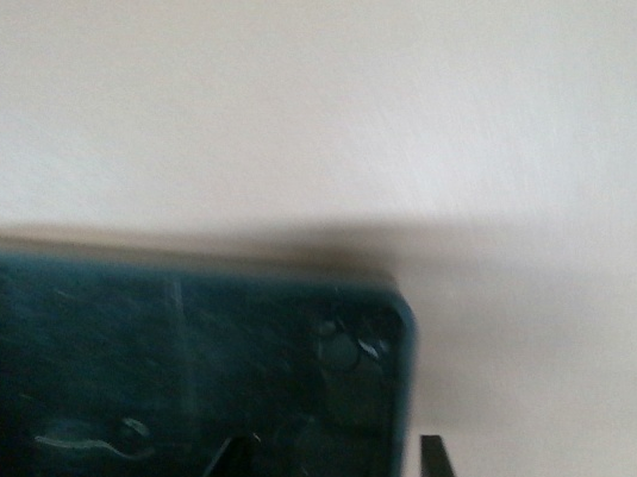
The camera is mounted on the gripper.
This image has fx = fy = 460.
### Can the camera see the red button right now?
no

